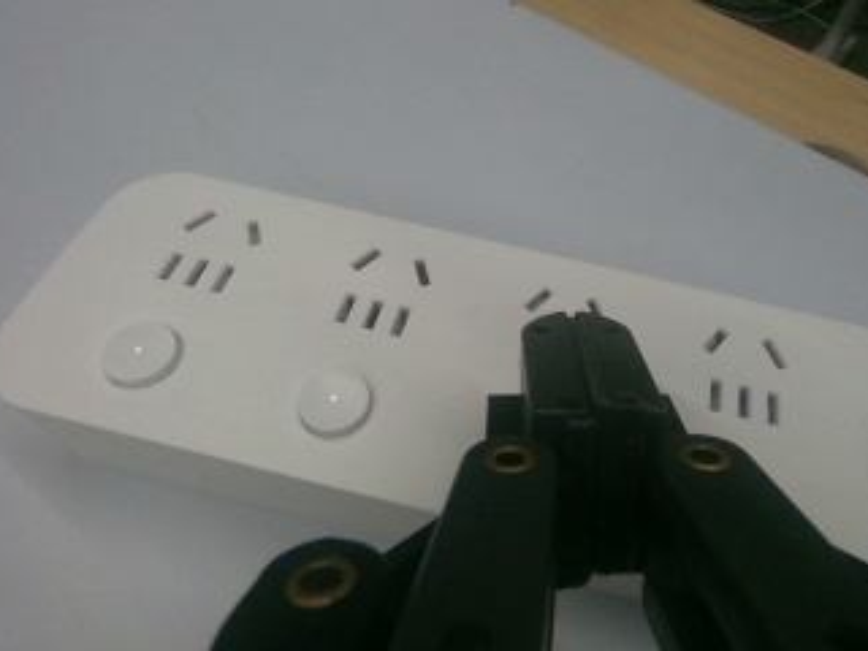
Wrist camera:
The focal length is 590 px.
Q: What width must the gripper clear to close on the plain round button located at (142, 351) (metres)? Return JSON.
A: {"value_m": 0.016}
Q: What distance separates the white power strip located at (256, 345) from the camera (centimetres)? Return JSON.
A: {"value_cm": 12.4}
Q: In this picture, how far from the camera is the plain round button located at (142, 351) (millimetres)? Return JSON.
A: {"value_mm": 120}
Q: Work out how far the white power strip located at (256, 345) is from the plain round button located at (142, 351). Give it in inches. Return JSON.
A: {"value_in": 0.9}
